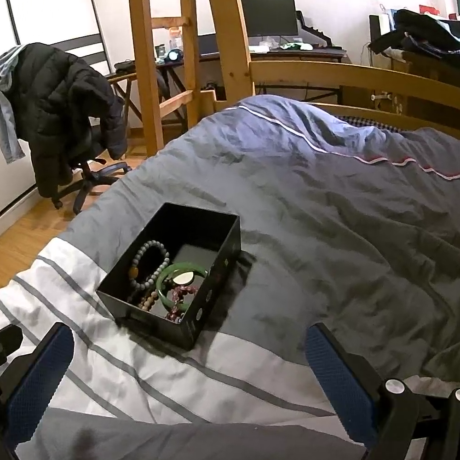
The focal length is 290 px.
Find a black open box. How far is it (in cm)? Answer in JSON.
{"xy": [213, 282], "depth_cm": 33.6}
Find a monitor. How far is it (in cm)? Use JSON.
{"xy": [268, 11], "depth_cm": 132.3}
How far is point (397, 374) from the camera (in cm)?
22.5
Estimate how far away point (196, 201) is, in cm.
48.0
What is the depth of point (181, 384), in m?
0.28
